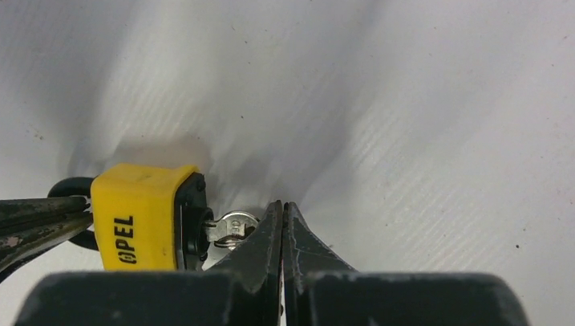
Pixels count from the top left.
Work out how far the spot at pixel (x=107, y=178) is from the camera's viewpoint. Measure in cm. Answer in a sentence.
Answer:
The spot at pixel (x=107, y=178) has a depth from the camera of 12.6 cm.
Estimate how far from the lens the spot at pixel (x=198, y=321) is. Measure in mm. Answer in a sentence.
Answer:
The spot at pixel (x=198, y=321) appears at a camera distance of 31 mm.
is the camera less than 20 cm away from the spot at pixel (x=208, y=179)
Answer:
Yep.
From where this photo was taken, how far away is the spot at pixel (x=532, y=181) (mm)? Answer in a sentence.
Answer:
The z-distance from the camera to the spot at pixel (x=532, y=181) is 143 mm.
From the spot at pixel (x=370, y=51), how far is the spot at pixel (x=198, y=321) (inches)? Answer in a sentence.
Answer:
The distance from the spot at pixel (x=370, y=51) to the spot at pixel (x=198, y=321) is 4.8 in.
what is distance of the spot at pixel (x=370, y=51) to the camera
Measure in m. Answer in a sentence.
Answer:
The distance between the lens and the spot at pixel (x=370, y=51) is 0.131 m.
